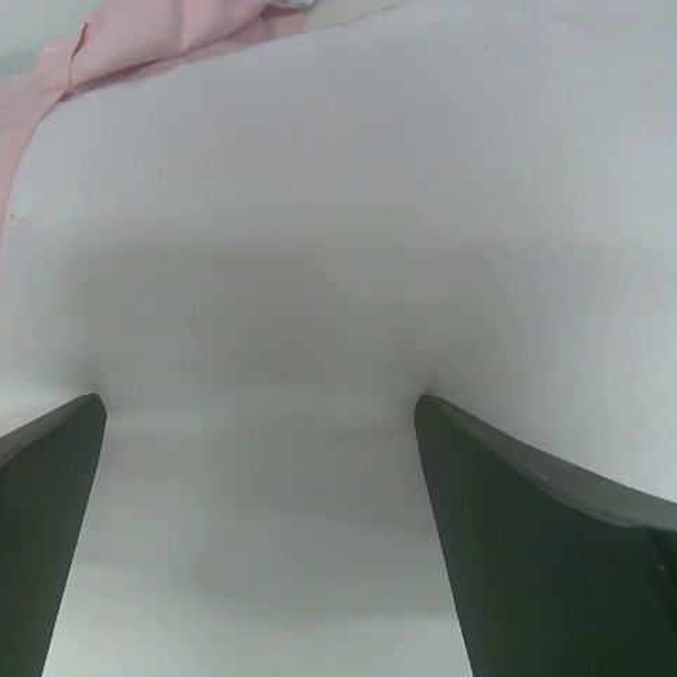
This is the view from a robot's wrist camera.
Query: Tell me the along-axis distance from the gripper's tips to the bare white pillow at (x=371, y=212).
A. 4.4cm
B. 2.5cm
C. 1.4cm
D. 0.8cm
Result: A
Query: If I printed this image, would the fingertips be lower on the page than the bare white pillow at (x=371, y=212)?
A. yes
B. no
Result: A
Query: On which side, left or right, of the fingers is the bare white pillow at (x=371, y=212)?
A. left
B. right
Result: B
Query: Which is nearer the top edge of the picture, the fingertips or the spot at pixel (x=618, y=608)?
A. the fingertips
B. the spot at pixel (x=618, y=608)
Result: A
